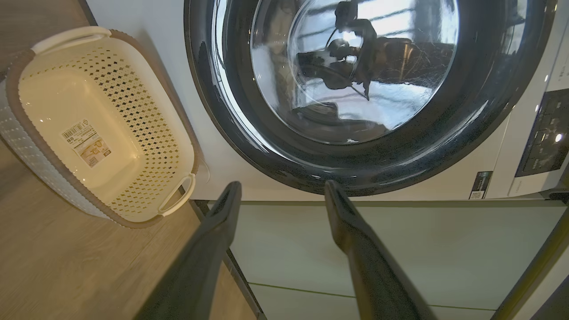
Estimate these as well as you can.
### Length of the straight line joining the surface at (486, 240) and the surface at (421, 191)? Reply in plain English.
About 0.222 m apart.

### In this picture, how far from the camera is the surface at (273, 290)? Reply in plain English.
I'd say 0.745 m.

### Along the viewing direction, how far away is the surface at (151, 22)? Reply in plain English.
Roughly 0.356 m.

